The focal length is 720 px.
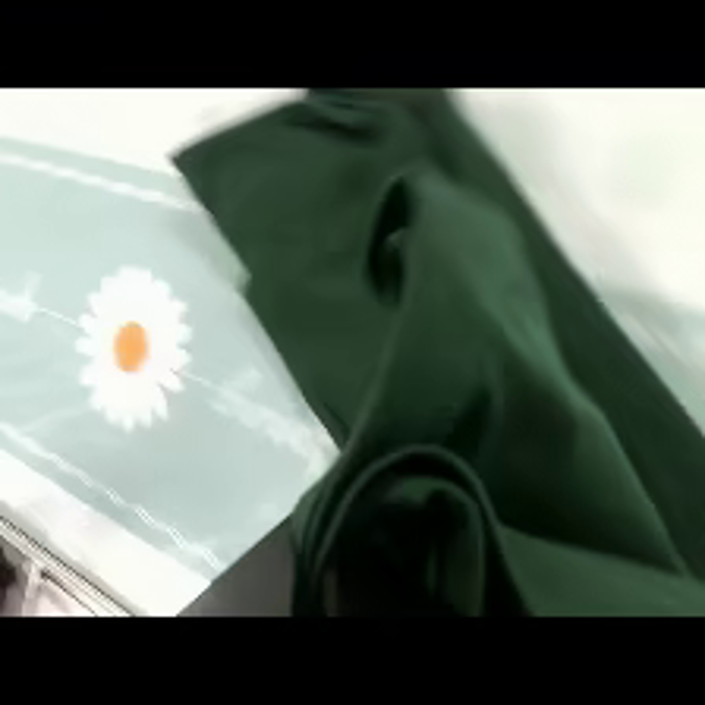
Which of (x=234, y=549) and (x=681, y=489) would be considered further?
(x=234, y=549)

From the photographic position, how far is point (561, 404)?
14.15 inches

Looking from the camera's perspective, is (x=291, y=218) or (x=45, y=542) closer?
(x=291, y=218)

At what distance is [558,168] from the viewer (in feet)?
1.249

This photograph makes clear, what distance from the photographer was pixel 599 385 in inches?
14.34

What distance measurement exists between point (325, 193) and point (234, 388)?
0.493ft

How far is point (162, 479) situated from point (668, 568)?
34.8 centimetres

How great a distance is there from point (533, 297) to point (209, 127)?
0.276 metres

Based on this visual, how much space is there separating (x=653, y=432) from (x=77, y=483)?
44.0cm

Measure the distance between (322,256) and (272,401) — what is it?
10.7cm

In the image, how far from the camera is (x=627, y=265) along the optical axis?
0.363m

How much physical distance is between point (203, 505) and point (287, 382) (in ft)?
0.384

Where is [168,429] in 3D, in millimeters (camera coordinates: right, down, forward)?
(-104, 29, 543)

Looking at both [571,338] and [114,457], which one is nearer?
[571,338]

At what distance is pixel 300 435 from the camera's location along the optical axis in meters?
0.475

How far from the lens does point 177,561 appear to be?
1.757 ft

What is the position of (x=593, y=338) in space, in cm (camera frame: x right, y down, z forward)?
(14.6, -2.7, 36.8)

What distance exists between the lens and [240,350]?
50.4 centimetres

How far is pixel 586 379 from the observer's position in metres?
0.366

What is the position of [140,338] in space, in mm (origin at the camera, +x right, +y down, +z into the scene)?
(-129, -41, 559)

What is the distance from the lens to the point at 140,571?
0.558 meters
